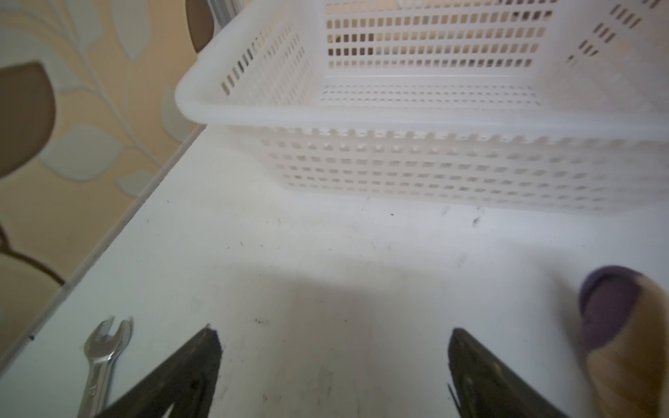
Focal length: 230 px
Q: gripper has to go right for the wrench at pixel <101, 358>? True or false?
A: false
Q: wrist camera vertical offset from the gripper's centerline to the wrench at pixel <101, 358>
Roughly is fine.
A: down: 72 mm
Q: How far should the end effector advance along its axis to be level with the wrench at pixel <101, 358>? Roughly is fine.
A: ~37 mm
